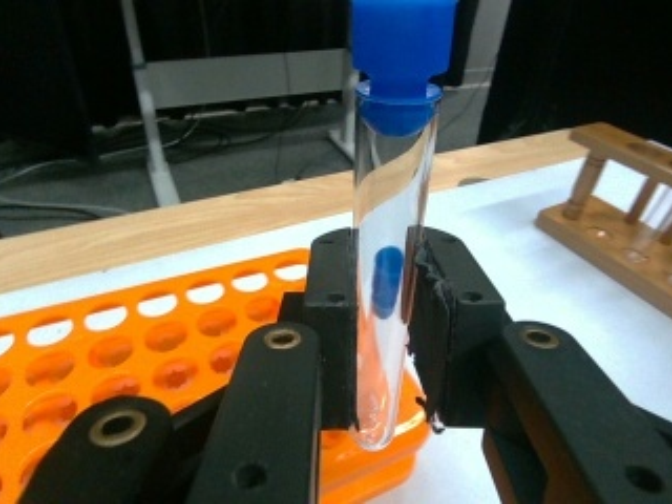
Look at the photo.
I'm wondering how far the spot at 381,288 is from the orange plastic rack located at 108,358. Report lengths in cm. Leave out the unit. -> 15.8
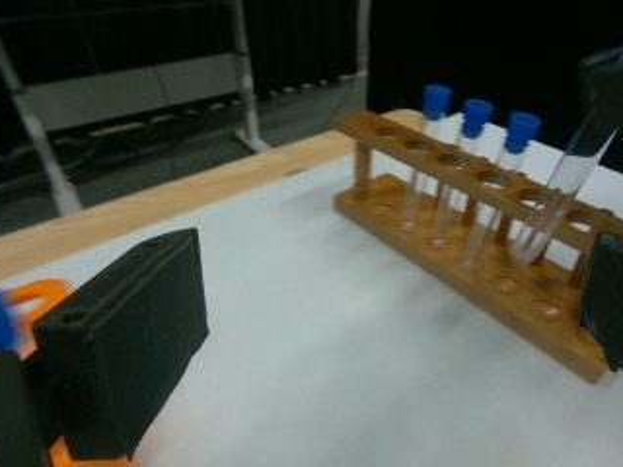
I'm wondering how far the spot at 273,98 is from the spot at 324,34. Report lengths in cm. Leave out the unit. -> 45.0
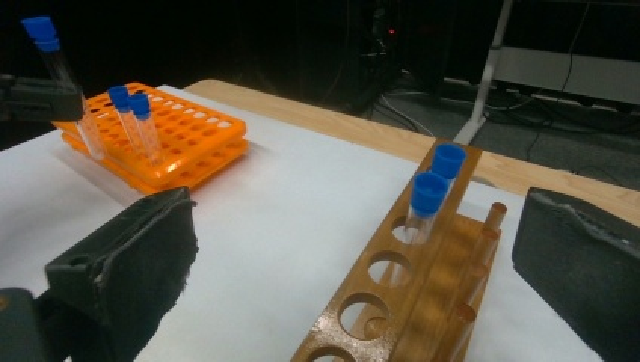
I'm wondering how far the orange rack located at 187,128 is from the spot at 89,136. Report lengths in cm. Leave out the unit. -> 10.2
